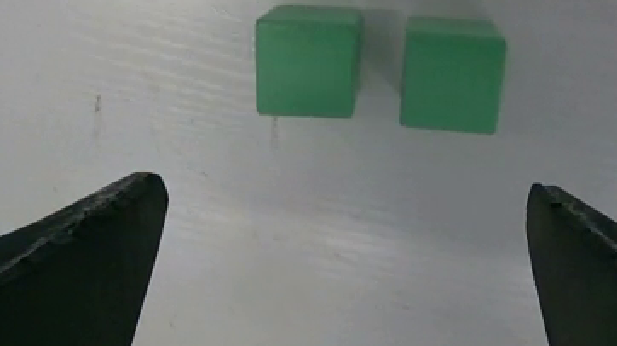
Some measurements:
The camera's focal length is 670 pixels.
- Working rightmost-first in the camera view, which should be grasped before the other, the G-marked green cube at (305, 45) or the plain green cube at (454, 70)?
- The plain green cube.
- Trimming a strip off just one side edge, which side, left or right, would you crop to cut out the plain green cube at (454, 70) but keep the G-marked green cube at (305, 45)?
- Right.
